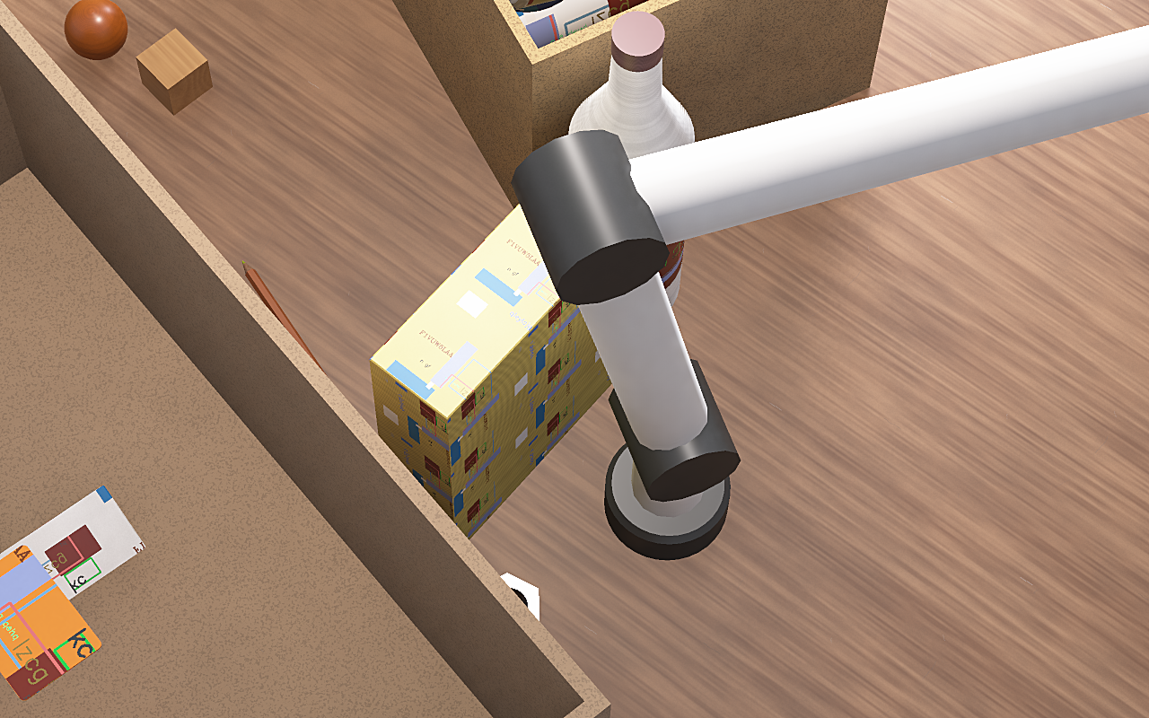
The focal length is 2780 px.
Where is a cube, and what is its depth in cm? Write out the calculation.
Location: (174, 72)
Edge pixels: (154, 44), (195, 98)
Span in the image = sqrt((195 - 154)^2 + (98 - 44)^2) = 68 px
True span: about 4.6 cm
Depth = focal length * true span / span in the image = 2780 * 4.6 / 68 = 188.1 cm
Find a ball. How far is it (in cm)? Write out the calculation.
Location: (95, 29)
Edge pixels: (64, 30), (127, 30)
Span in the image = 127 - 64 = 63 px
True span: about 4.2 cm
Depth = focal length * true span / span in the image = 2780 * 4.2 / 63 = 185.3 cm
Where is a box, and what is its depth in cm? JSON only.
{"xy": [486, 377], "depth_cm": 157.9}
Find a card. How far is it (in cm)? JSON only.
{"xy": [38, 626], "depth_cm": 157.0}
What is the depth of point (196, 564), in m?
1.743
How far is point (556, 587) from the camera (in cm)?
174.3
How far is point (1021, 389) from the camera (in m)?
1.808
